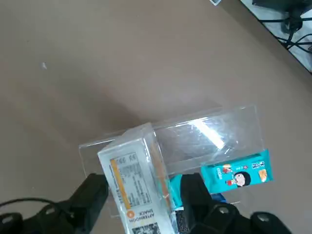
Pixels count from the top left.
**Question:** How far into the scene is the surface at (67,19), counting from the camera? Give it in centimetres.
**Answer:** 42.4 cm or so.

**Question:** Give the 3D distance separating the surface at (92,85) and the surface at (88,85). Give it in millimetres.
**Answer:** My estimate is 8 mm.

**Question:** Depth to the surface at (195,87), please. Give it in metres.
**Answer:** Roughly 0.439 m.

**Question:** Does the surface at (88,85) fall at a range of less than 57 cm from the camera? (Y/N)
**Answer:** Y

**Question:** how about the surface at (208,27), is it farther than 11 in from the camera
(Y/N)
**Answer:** Y

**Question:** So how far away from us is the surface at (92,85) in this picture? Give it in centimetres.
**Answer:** The camera is 43.5 cm from the surface at (92,85).

